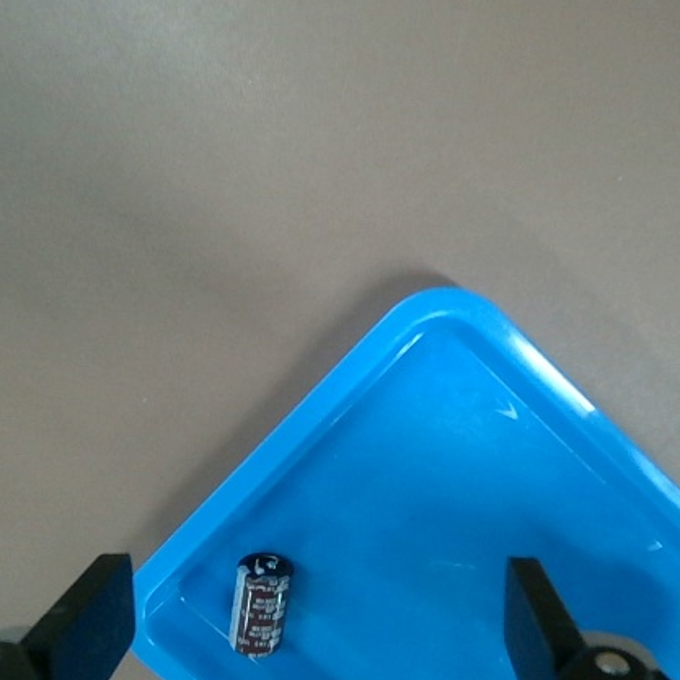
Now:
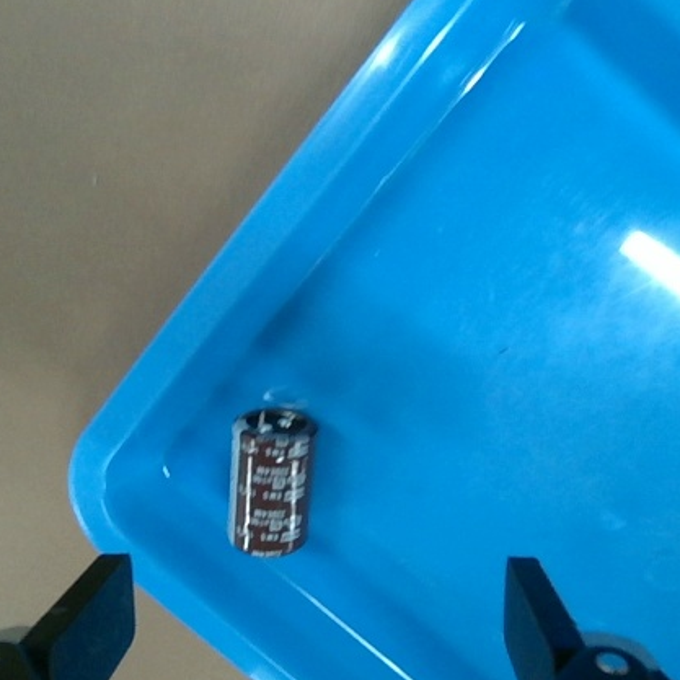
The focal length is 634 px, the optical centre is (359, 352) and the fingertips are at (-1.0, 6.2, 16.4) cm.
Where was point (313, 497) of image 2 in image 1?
[289, 616]
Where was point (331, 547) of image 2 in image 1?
[301, 650]
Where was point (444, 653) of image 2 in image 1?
out of view
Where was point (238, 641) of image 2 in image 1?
out of view
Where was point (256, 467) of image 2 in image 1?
[255, 598]
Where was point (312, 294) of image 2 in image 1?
[294, 480]
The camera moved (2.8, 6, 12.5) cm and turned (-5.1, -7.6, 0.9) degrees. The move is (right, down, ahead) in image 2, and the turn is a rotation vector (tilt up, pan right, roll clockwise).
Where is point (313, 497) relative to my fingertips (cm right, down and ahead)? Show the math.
Match in image 1: (289, 616)
Lens distortion: small
Corrected for the turn = (289, 616) rotated by (5.1, 7.6, -0.9) degrees = (378, 551)
Shift in x = 378 − 313 = 65 px
Pixels from centre = 378 − 359 = 19 px
Depth = (focal length × move right − pixels from centre × move ahead) / shift = (634 × 2.8 − 19 × 12.5) / 65 = (1775.2 − 237.5) / 65 = 1537.7 / 65 = 23.7 cm
Right of the camera = (x − centre x) × depth / focal length = (313 − 359) × 23.7 / 634 = -1.7 cm
Down from the camera = (y − centre y) × depth / focal length = (497 − 352) × 23.7 / 634 = 5.4 cm
Offset = (right, down, depth) − fingertips = (-1.7, 5.4, 23.7) − (-1.0, 6.2, 16.4) = (-0.7, -0.8, 7.3) cm
If I closed now, would that point be between the fingertips? no
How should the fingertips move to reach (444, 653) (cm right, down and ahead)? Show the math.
Match in image 1: out of view, so can't triangulate
Depth ≈ 25.3 cm
Right of the camera = (x − centre x) × depth / focal length = (444 − 359) × 25.3 / 634 = 3.4 cm
Down from the camera = (y − centre y) × depth / focal length = (653 − 352) × 25.3 / 634 = 12.0 cm
Offset = (right, down, depth) − fingertips = (3.4, 12.0, 25.3) − (-1.0, 6.2, 16.4) = (4.4, 5.8, 8.9) cm
If I closed now, would that point be between the fingertips? no
